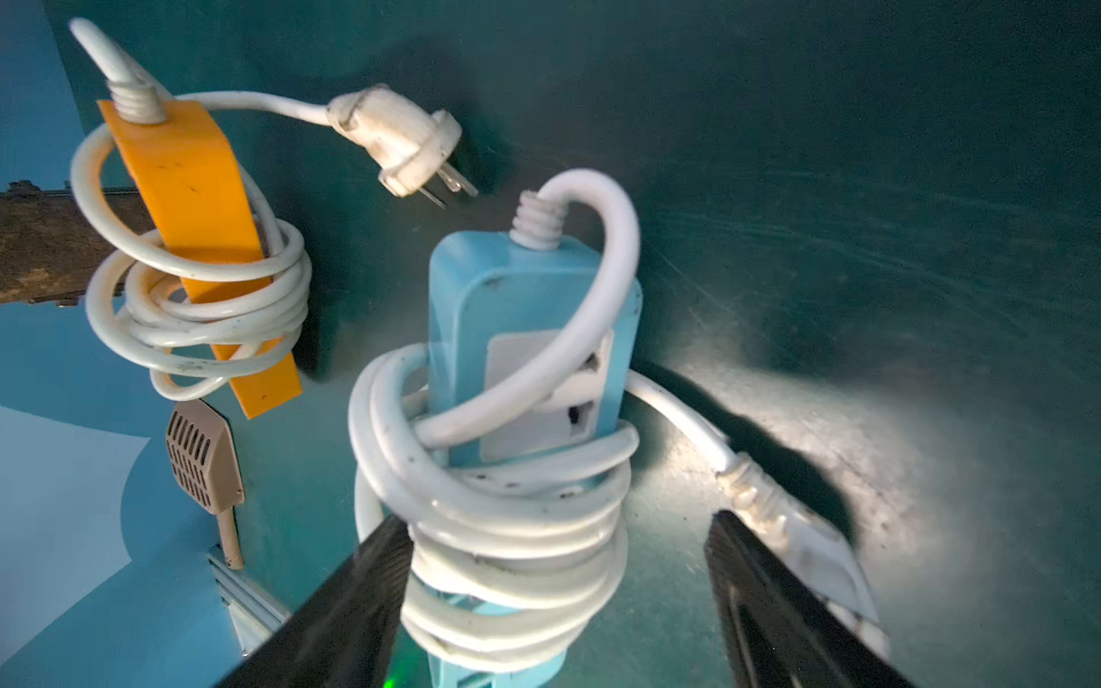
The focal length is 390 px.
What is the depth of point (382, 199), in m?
0.179
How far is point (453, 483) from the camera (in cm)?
9.0
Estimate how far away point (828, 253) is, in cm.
10.4
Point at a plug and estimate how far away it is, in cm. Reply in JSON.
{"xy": [410, 139], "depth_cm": 12.7}
